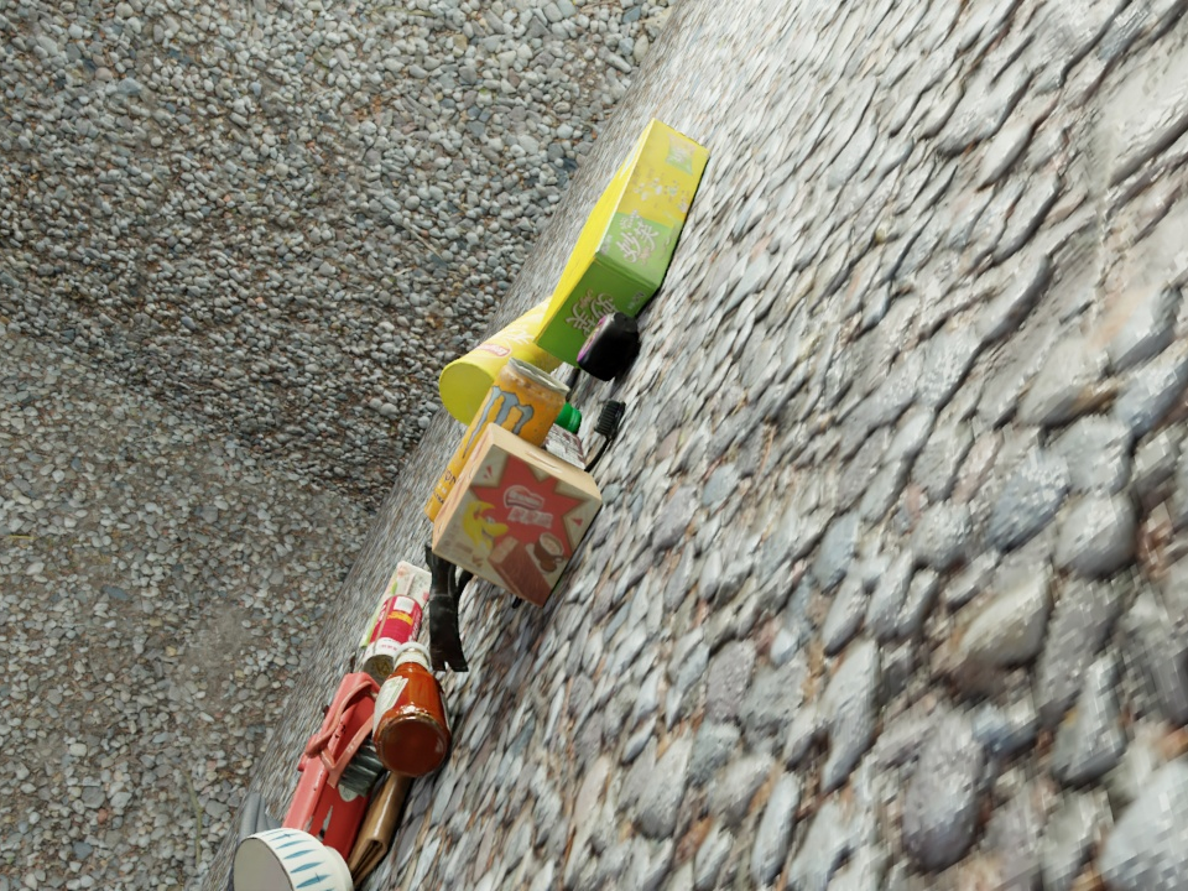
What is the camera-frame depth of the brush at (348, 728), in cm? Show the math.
Edge pixels: (378, 687), (325, 781)
Physical size parallel to the image plane ~ 9.6 cm
Size in pixels = sqrt((378 - 325)**2 + (781 - 687)**2) = 108 px
Focal length ~ 1140 px
Depth = focal length * physical size / size in pixels = 1140 * 9.6 / 108 = 101.3 cm
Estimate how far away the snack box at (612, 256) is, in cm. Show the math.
Edge pixels: (682, 134), (568, 364)
Physical size parallel to the image plane ~ 25.4 cm
Size in pixels = sqrt((682 - 568)**2 + (364 - 134)**2) = 257 px
Depth = focal length * physical size / size in pixels = 1140 * 25.4 / 257 = 112.7 cm
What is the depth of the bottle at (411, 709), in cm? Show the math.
Edge pixels: (403, 645), (432, 772)
Physical size parallel to the image plane ~ 11.1 cm
Size in pixels = sqrt((432 - 403)**2 + (772 - 645)**2) = 130 px
Depth = focal length * physical size / size in pixels = 1140 * 11.1 / 130 = 97.3 cm
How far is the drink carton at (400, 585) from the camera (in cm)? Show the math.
Edge pixels: (407, 561), (365, 646)
Physical size parallel to the image plane ~ 12.2 cm
Size in pixels = sqrt((407 - 365)**2 + (646 - 561)**2) = 95 px
Depth = focal length * physical size / size in pixels = 1140 * 12.2 / 95 = 146.4 cm
